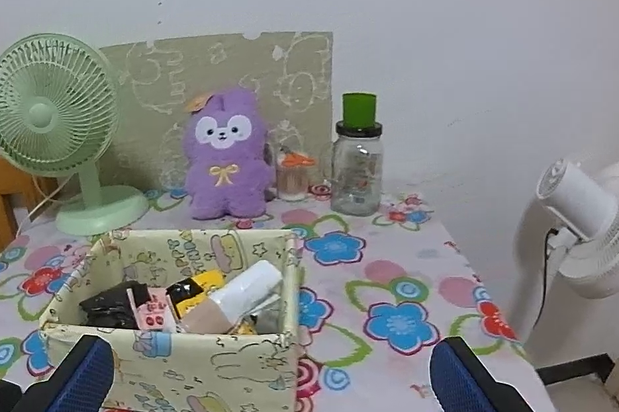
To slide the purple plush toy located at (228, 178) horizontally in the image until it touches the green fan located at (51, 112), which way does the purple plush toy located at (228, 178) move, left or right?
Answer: left
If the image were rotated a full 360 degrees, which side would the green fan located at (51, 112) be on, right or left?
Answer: left
